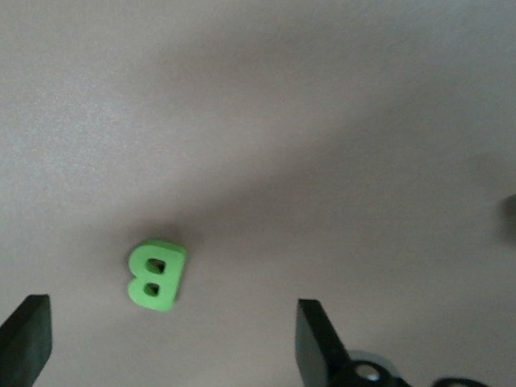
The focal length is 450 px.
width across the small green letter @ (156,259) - 2.5 cm.
